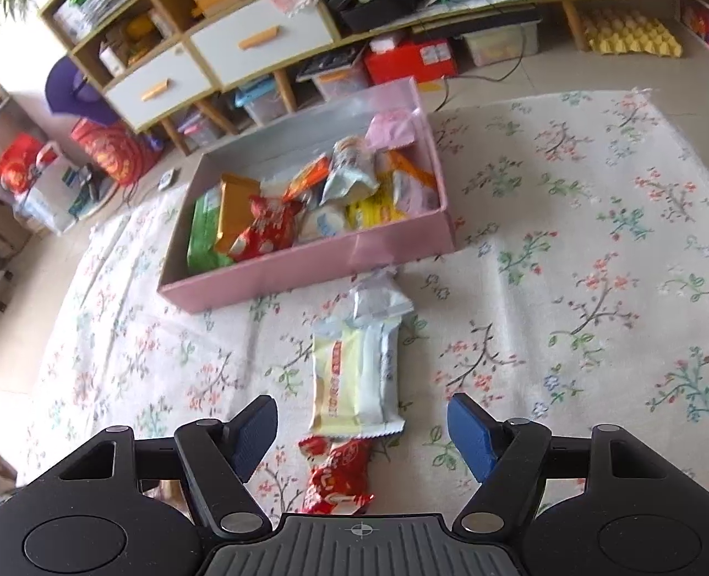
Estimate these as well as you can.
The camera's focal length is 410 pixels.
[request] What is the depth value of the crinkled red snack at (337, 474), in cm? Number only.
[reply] 21.1
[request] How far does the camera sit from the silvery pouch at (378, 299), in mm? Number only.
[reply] 259
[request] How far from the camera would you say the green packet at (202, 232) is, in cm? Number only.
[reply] 34.4
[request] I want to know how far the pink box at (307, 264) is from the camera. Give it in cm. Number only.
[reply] 30.0
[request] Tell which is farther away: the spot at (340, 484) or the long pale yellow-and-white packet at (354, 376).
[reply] long pale yellow-and-white packet at (354, 376)
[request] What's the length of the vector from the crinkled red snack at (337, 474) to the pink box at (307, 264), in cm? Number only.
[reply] 15.1
